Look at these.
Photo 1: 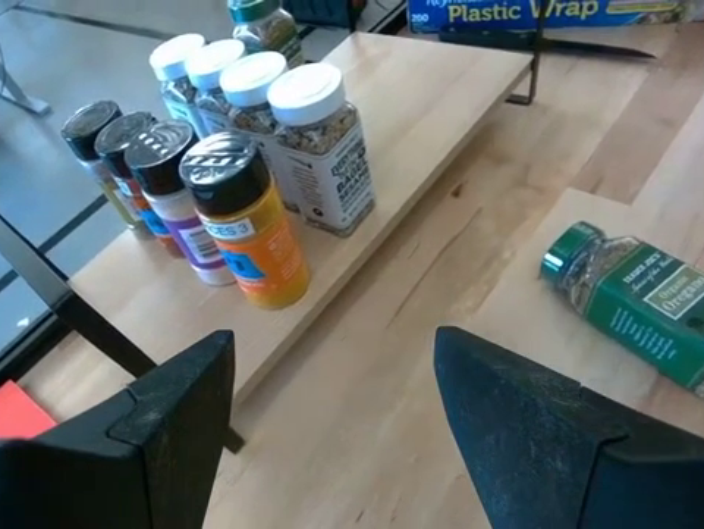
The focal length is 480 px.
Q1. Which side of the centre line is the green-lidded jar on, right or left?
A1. Right.

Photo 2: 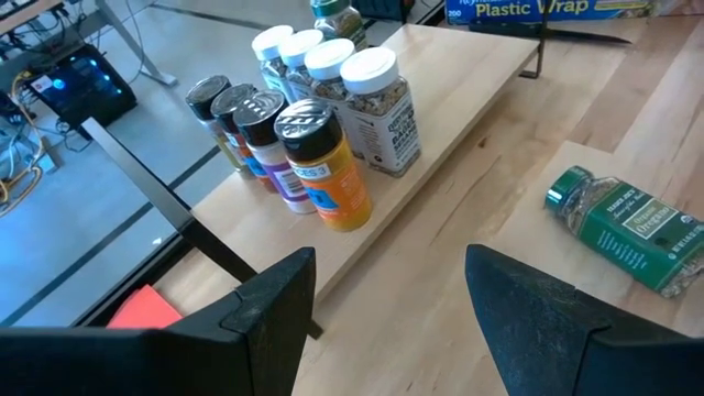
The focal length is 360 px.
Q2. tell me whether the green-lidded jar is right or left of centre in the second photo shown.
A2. Right.

